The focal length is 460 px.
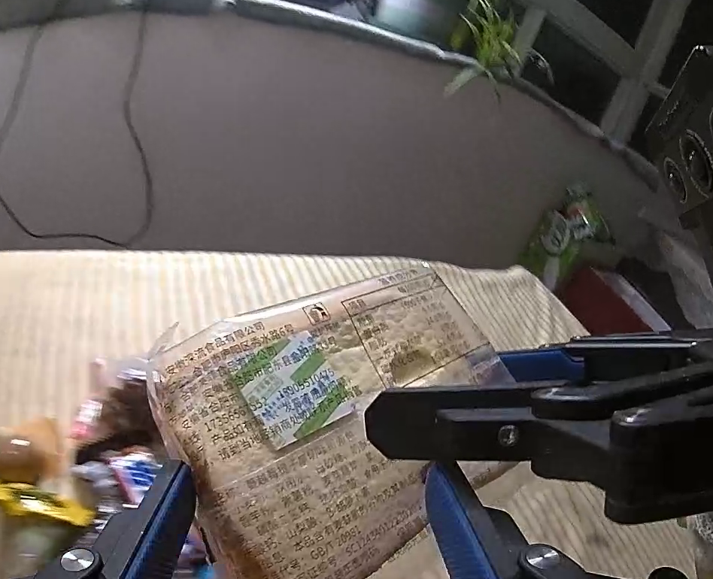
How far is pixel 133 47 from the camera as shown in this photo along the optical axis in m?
0.45

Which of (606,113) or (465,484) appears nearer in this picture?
(465,484)

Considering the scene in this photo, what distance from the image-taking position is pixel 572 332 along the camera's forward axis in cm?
42.5

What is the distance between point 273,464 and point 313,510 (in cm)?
1.6

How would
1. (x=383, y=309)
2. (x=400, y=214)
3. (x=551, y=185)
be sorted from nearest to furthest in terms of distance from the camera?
1. (x=383, y=309)
2. (x=400, y=214)
3. (x=551, y=185)

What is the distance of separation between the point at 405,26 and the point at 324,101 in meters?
0.19

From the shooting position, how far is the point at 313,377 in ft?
0.42

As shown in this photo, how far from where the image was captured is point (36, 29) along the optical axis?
38.0 centimetres

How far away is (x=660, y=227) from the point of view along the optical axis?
3.350 ft

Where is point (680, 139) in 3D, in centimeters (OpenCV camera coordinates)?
(10.6, -5.2, 11.9)

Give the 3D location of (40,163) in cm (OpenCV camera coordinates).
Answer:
(-38.7, -17.2, 46.7)

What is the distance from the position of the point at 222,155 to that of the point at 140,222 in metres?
0.15

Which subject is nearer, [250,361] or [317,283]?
[250,361]

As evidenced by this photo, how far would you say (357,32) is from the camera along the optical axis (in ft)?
1.82

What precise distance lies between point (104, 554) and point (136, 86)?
558mm

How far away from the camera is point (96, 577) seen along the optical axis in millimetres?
59

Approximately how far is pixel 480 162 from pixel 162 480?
0.77 metres

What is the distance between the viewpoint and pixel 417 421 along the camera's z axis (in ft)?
0.36

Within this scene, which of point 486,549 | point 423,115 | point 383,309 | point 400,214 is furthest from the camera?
point 400,214

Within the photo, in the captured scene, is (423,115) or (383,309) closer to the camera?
(383,309)

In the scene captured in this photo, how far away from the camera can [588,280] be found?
0.86 meters

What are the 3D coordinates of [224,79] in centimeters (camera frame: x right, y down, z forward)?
(-15.9, -27.0, 52.7)

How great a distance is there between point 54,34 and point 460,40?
1.720 feet
